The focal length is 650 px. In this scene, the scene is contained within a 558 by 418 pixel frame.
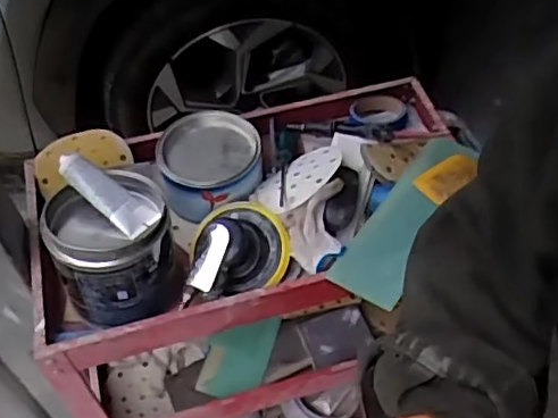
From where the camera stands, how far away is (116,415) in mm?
1077

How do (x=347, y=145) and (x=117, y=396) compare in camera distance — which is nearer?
(x=347, y=145)

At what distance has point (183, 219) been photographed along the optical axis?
94.7cm

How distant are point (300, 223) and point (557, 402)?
0.575 meters

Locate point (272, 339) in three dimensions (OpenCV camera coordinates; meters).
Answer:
(-0.011, 0.220, 1.100)

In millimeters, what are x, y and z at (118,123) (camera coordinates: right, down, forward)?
(-387, -208, 1580)

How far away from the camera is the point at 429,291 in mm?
408

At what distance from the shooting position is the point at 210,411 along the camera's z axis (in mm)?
1041

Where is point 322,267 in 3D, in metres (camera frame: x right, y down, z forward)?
(0.057, 0.077, 0.853)

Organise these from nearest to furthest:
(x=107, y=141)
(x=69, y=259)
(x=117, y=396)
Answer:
(x=69, y=259) < (x=107, y=141) < (x=117, y=396)

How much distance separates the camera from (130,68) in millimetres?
1397

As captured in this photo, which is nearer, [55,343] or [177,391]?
[55,343]

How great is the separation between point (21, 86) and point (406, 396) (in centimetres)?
119.7

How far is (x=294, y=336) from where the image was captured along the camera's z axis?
111.9 centimetres

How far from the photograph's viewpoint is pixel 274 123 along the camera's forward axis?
1027mm

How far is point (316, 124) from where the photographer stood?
1009mm

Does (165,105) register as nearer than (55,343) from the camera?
No

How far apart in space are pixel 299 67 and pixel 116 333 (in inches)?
36.17

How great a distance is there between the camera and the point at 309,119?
1020 mm

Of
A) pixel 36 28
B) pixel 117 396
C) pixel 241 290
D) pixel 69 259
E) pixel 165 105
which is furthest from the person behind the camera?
pixel 165 105

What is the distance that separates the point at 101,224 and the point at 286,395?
45.5 cm

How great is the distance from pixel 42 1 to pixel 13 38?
11.2cm

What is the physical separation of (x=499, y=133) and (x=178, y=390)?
832 mm
